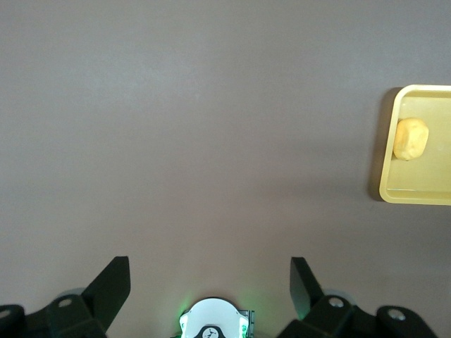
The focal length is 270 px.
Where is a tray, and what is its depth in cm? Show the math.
Location: (418, 181)
Edges: (415, 84), (415, 203)
Size in pixels = 203 - 84 = 119 px
Physical size ≈ 26.6 cm
Depth = focal length × physical size / size in pixels = 270 × 26.6 / 119 = 60.4 cm
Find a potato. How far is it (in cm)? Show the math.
Location: (412, 130)
Edges: (406, 160), (415, 118)
Size in pixels = √((415 - 406)² + (160 - 118)²) = 43 px
Physical size ≈ 9.3 cm
Depth = focal length × physical size / size in pixels = 270 × 9.3 / 43 = 58.4 cm
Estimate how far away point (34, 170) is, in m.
0.671
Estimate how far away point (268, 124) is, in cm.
61.9
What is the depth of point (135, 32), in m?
0.588
